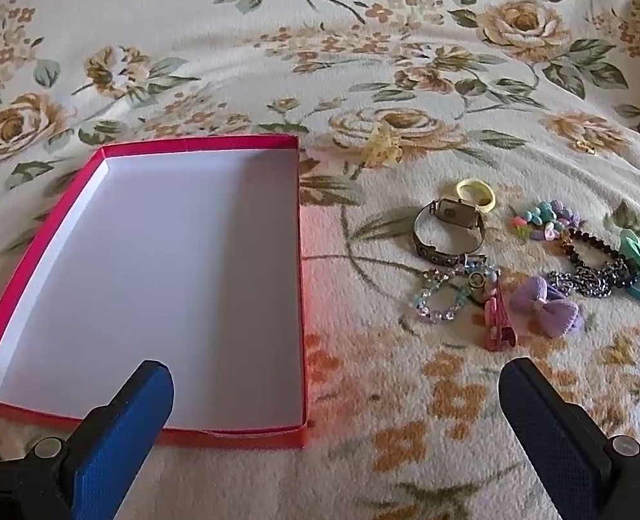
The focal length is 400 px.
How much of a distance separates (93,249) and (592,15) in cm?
85.5

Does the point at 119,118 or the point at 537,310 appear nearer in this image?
the point at 537,310

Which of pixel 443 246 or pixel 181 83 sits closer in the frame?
pixel 443 246

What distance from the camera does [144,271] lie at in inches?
10.95

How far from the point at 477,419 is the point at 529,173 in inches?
10.52

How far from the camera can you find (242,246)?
0.296m

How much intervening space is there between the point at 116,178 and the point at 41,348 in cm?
20.4

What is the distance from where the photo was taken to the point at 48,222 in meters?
0.277

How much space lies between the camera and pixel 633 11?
0.470 meters

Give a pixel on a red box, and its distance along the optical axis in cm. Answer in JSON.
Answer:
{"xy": [7, 324], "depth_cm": 21.5}

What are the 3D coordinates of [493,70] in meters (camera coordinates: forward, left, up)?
(0.537, -0.273, 0.299)

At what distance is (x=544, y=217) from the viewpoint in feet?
0.998

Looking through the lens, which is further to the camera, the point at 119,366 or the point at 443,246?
the point at 443,246

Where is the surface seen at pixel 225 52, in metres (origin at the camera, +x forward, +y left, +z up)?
(0.521, 0.143, 0.306)

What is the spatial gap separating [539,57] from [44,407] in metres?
0.808

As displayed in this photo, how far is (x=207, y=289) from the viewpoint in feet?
0.875

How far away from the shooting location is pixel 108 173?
0.373 m

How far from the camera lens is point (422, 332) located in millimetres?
234
